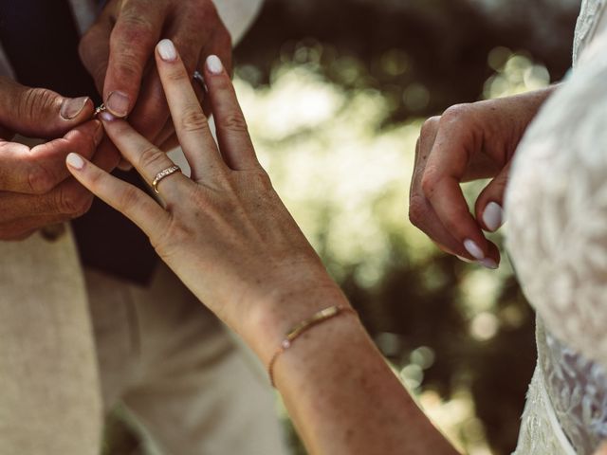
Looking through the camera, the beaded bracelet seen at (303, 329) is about 65.5 cm away.
